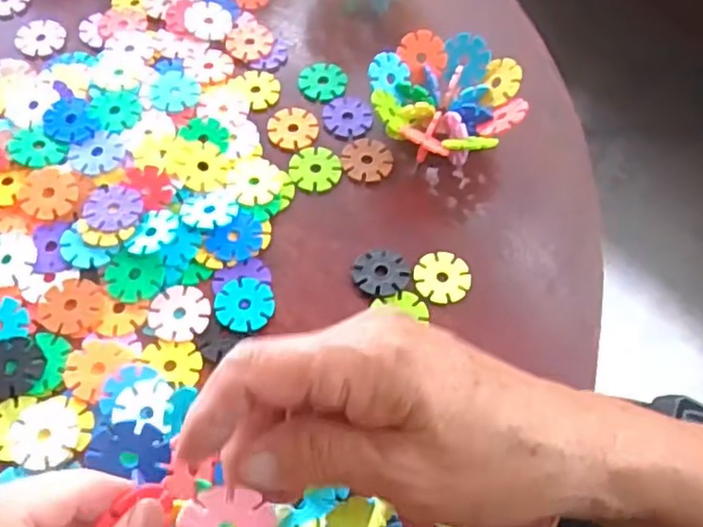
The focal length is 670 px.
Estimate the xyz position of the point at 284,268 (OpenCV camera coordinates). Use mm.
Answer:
(-37, 3, 374)

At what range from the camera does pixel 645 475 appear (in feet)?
0.63

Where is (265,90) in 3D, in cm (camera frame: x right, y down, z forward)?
(-5.6, -11.2, 43.2)

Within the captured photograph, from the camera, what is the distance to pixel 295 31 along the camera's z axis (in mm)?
468

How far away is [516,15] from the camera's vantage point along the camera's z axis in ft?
1.57

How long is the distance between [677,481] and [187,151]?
0.31m

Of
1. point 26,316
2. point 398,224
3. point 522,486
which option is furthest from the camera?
point 398,224

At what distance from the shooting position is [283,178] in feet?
1.30

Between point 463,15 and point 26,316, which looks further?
point 463,15

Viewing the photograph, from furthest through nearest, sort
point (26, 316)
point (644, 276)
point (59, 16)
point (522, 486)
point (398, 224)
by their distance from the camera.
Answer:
point (644, 276), point (59, 16), point (398, 224), point (26, 316), point (522, 486)

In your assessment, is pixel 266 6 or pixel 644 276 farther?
pixel 644 276

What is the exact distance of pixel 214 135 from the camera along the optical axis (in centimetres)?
40.5

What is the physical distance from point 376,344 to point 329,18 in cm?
34.6

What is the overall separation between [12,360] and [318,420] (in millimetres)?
209

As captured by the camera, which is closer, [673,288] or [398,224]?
[398,224]

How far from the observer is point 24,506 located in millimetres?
201

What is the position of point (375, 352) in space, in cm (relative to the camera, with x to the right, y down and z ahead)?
(0.7, 2.5, 19.0)

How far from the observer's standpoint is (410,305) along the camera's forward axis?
0.36 metres

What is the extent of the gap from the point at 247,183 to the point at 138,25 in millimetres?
154

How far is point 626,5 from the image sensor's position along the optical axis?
0.98 meters

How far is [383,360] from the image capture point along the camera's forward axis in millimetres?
189

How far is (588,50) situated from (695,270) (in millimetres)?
374

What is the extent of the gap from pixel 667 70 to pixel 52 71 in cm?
85.0
